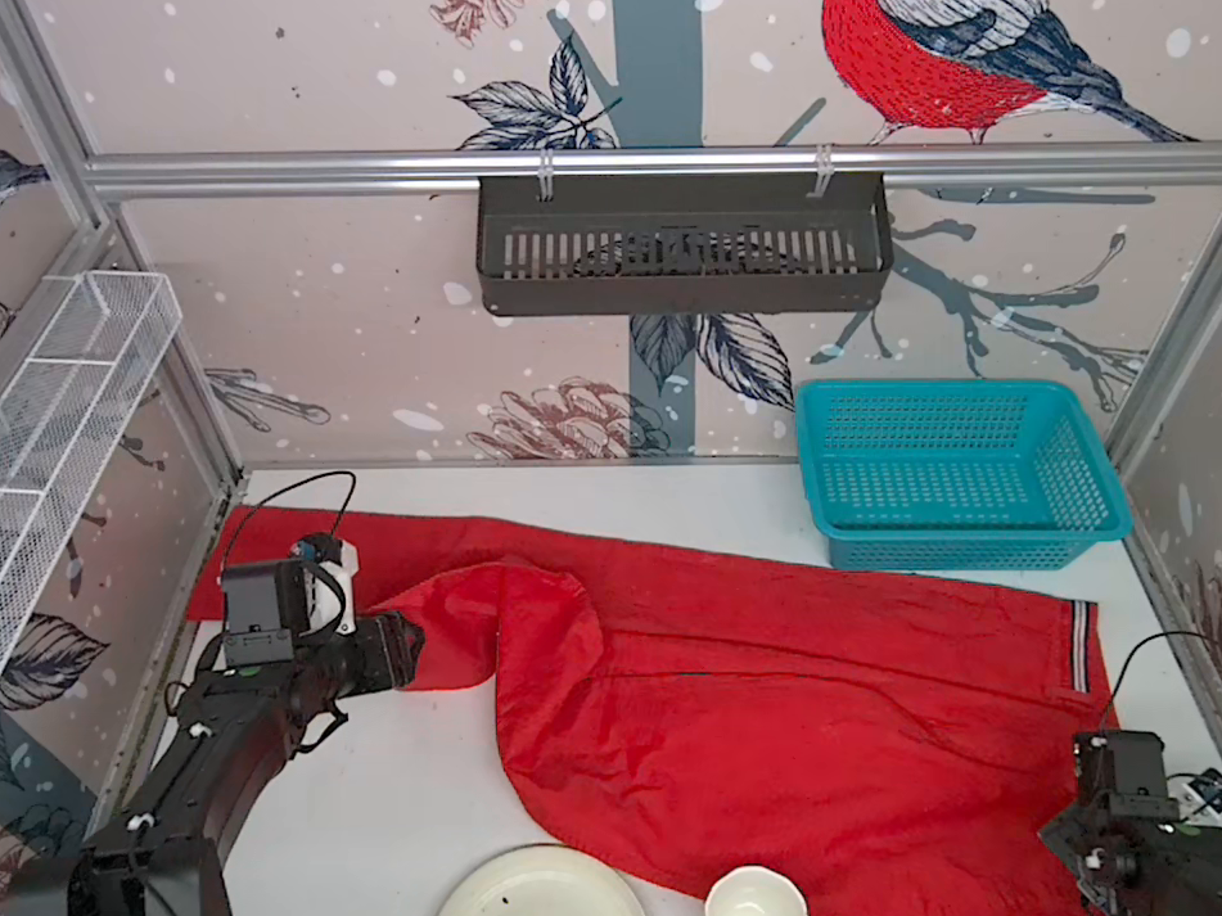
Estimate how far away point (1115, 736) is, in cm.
70.5
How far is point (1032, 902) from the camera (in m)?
0.847
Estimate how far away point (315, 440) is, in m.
1.275
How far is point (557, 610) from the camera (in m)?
1.006
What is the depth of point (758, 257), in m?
1.092
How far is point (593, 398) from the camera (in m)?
1.230
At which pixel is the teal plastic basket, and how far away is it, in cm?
(992, 472), 124.0 cm
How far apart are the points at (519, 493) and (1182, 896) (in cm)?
89.9
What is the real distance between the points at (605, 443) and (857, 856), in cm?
63.4
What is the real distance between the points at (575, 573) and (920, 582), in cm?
41.6
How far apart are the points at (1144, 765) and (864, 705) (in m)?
0.293
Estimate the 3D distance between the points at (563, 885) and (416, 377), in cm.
66.6
